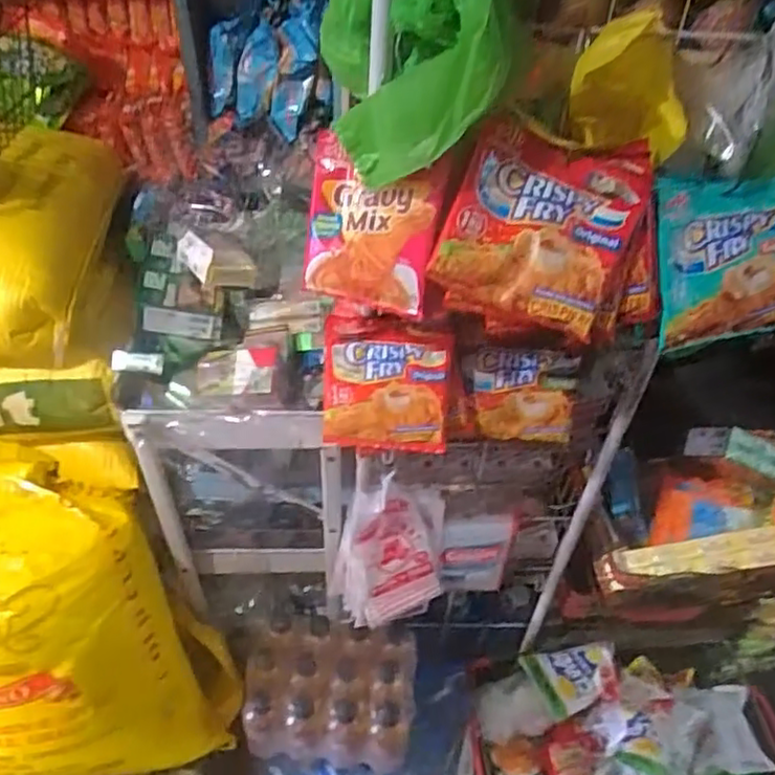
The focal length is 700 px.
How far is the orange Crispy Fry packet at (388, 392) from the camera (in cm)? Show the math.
Endpoints: (386, 318), (386, 449)
Real size ~ 12.3 cm
Apparent size = 449 - 318 = 131 px
Distance from the camera = focal length * real size / apparent size = 700 * 12.3 / 131 = 65.7 cm
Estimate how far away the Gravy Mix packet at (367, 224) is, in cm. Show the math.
Endpoints: (443, 157), (411, 317)
Real size ~ 12.7 cm
Apparent size = sqrt((443 - 411)**2 + (317 - 157)**2) = 163 px
Distance from the camera = focal length * real size / apparent size = 700 * 12.7 / 163 = 54.5 cm
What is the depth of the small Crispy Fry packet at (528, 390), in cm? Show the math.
Endpoints: (464, 380), (578, 380)
Real size ~ 11.4 cm
Apparent size = 578 - 464 = 114 px
Distance from the camera = focal length * real size / apparent size = 700 * 11.4 / 114 = 70.0 cm
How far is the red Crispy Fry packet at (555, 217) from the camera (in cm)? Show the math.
Endpoints: (428, 262), (654, 262)
Real size ~ 17.0 cm
Apparent size = 654 - 428 = 226 px
Distance from the camera = focal length * real size / apparent size = 700 * 17.0 / 226 = 52.7 cm
